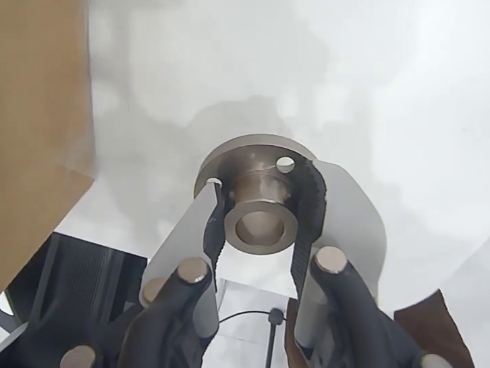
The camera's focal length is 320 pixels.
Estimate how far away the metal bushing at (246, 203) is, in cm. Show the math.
True size ≈ 4.8 cm
Endpoints: (236, 247), (263, 134)
Apparent size = √((263 − 236)² + (247 − 134)²) = 116 px
Depth = focal length × true size ÷ apparent size = 320 × 4.8 ÷ 116 = 13.2 cm
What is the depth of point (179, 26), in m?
0.14
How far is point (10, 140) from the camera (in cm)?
11.0
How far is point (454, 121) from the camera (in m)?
0.15
